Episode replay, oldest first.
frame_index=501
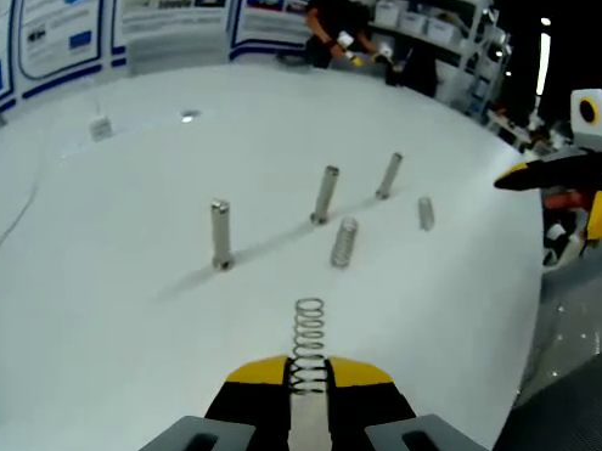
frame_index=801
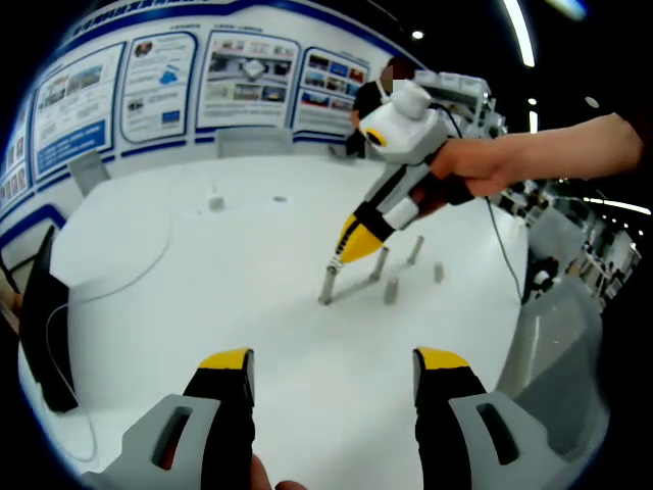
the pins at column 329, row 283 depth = 26.0 cm
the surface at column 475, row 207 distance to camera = 101.8 cm
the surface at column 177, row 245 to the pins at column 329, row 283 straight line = 28.0 cm
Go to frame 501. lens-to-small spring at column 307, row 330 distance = 16.5 cm
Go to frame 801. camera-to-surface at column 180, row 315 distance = 21.2 cm
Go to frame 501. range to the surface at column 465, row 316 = 19.2 cm
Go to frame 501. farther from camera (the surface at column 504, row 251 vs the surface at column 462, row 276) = the surface at column 504, row 251
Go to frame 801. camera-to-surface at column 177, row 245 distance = 31.6 cm
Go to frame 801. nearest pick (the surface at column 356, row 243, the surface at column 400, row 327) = the surface at column 356, row 243
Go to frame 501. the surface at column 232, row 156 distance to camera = 31.5 cm
